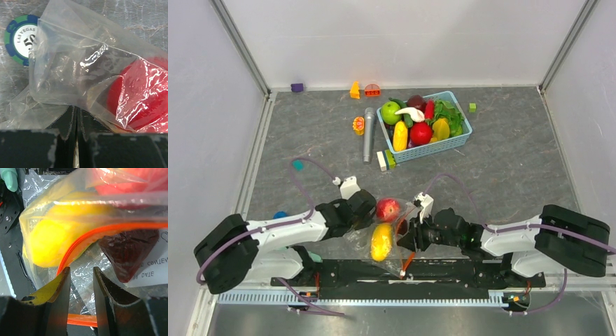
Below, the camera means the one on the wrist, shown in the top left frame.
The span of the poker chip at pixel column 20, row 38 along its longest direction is 3.5 centimeters.
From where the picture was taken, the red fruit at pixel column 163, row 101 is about 12.4 centimeters away.
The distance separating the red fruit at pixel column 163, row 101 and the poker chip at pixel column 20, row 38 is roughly 12.5 centimeters.
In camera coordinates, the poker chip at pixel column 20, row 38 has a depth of 11.7 centimeters.
